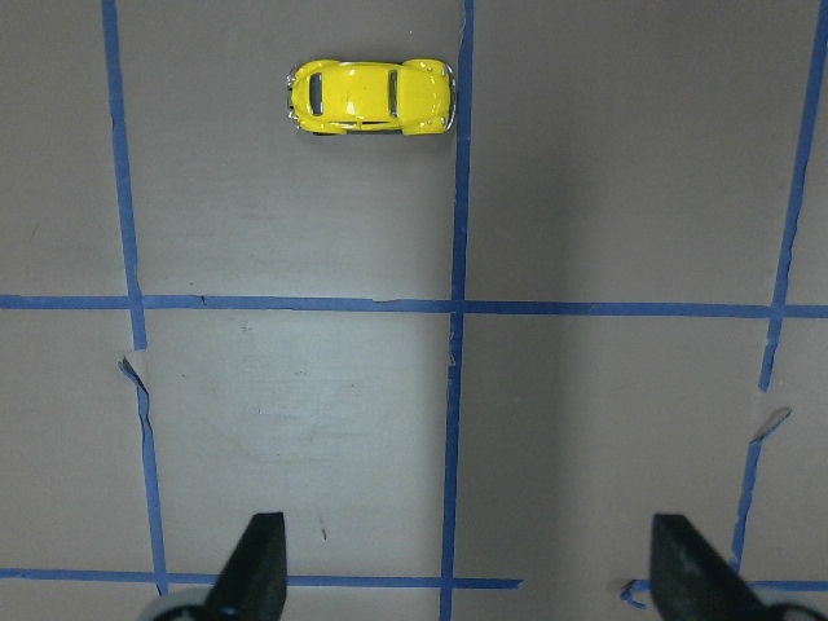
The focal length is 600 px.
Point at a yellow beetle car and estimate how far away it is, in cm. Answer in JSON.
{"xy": [334, 97], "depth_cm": 38.6}
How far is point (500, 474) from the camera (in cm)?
48.3
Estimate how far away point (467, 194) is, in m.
0.431
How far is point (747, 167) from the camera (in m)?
0.427
